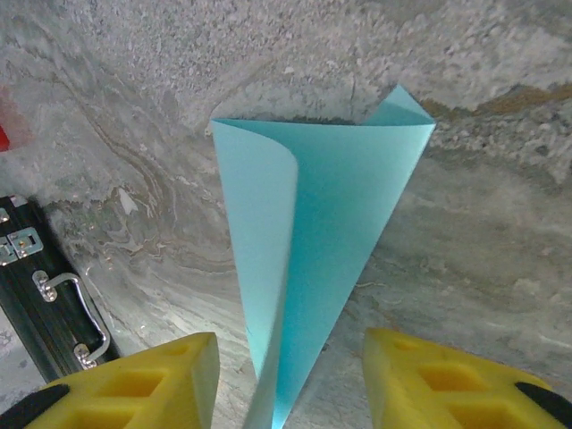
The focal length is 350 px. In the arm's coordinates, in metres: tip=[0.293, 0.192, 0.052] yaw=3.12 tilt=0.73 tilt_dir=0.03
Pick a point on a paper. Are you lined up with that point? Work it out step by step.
Paper: at (331, 206)
Spot straight below the gripper: (362, 281)
Gap right in the image ~ -0.012 m
Gap up in the image ~ 0.026 m
Image right, in the arm's axes = (cos(yaw), sin(yaw)) = (cos(3.12), sin(3.12)) = (-1.000, 0.022)
Image up, in the arm's axes = (-sin(yaw), cos(yaw)) = (-0.022, -1.000)
Move = gap right * image right + gap up * image up = -0.012 * (-1.000, 0.022) + 0.026 * (-0.022, -1.000) = (0.011, -0.026) m
Target = tip + move = (0.293, 0.192) + (0.011, -0.026) = (0.304, 0.166) m
Length of the move = sqrt(0.011**2 + (-0.026)**2) = 0.028 m
Lined up (within 0.02 m)? 0.028 >= 0.02, so no
